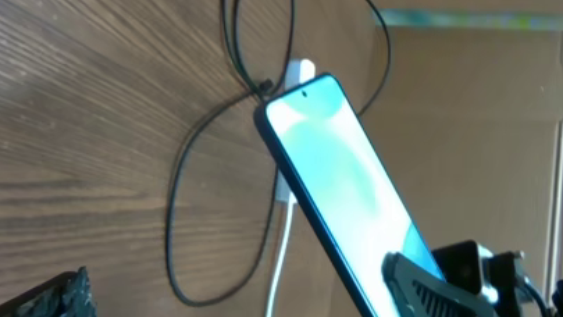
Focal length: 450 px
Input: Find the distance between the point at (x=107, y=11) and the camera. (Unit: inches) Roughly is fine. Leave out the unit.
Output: 13
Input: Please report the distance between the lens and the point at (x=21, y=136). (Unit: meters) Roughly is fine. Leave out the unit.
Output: 0.29
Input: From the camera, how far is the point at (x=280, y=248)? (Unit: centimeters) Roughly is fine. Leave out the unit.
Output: 69
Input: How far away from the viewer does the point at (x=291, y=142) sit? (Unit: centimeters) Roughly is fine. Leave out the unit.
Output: 21
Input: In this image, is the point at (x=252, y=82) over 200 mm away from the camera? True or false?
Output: True
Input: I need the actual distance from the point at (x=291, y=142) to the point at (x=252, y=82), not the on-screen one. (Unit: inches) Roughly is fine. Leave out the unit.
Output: 13
